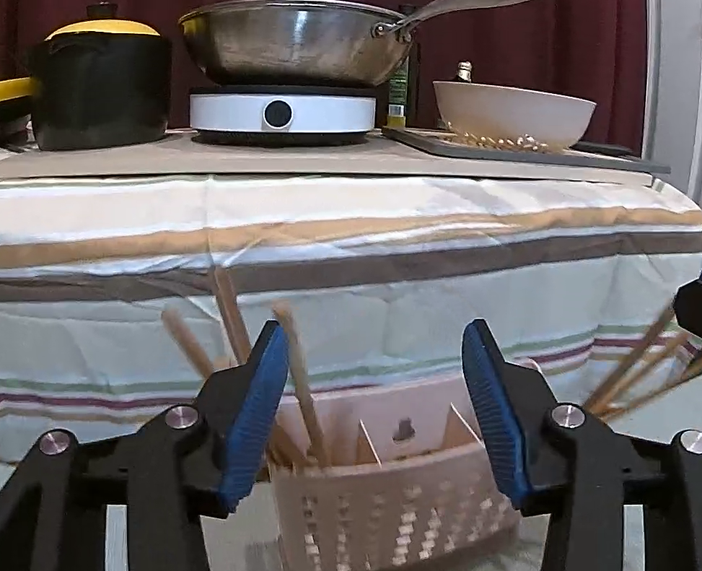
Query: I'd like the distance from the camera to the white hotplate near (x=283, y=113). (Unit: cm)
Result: The white hotplate near (x=283, y=113) sits about 44.7 centimeters away.
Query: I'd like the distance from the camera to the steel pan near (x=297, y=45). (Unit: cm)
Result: The steel pan near (x=297, y=45) sits about 42.0 centimeters away.
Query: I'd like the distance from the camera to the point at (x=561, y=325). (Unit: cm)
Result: The point at (x=561, y=325) sits about 48.2 centimeters away.
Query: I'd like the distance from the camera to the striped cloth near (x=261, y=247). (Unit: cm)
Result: The striped cloth near (x=261, y=247) sits about 38.2 centimeters away.
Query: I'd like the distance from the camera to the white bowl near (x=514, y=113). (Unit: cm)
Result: The white bowl near (x=514, y=113) sits about 46.8 centimeters away.
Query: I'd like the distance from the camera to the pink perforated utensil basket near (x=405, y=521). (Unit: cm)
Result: The pink perforated utensil basket near (x=405, y=521) sits about 24.1 centimeters away.
